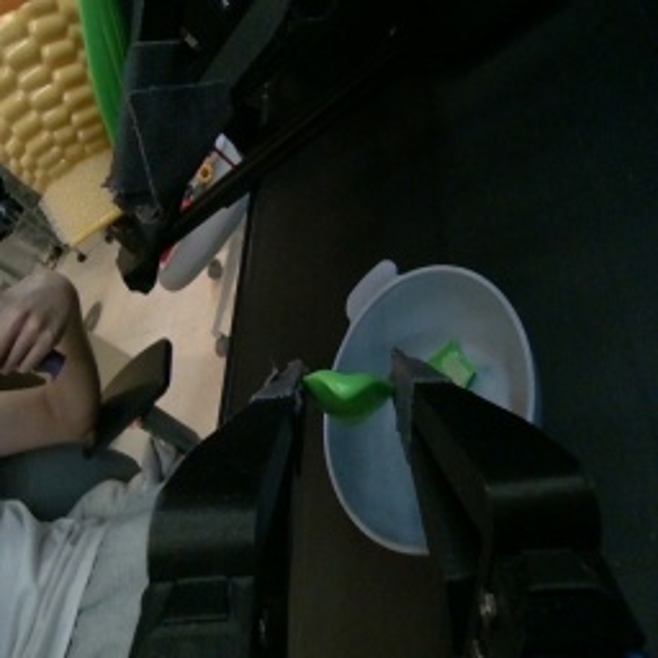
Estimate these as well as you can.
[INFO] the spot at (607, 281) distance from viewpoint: 23 cm
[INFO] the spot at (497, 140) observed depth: 32 cm
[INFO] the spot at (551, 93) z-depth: 31 cm
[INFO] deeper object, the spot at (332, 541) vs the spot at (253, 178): the spot at (253, 178)
